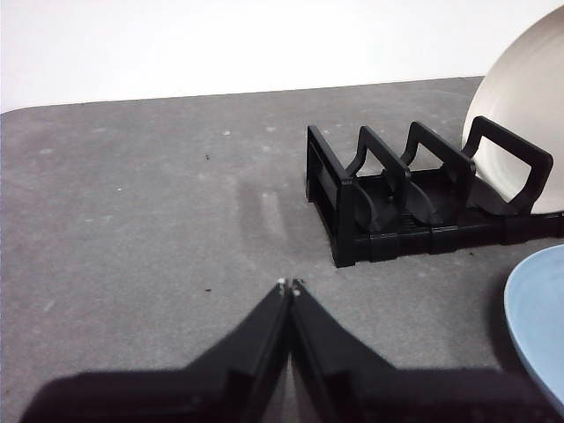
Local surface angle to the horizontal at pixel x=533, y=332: 4 degrees
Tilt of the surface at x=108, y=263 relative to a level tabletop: 0 degrees
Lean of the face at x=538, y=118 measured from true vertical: 26 degrees
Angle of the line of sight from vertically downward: 58 degrees
